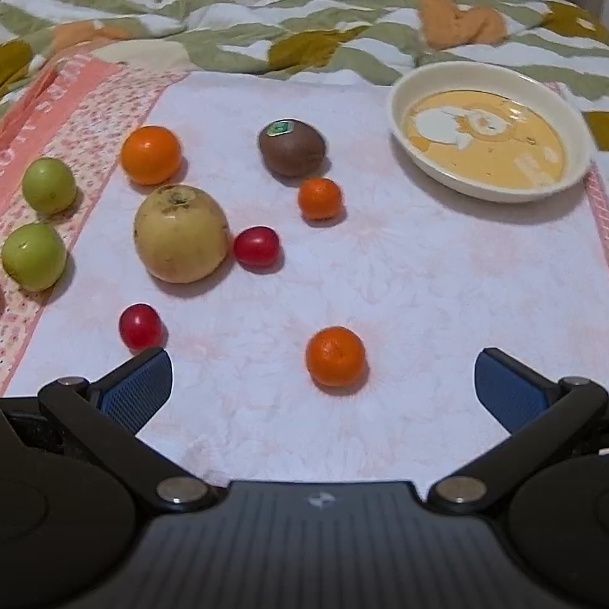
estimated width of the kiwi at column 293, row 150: 5.6cm
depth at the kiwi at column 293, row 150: 38.6cm
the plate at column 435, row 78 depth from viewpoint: 46.6cm
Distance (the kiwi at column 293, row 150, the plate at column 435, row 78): 18.8cm
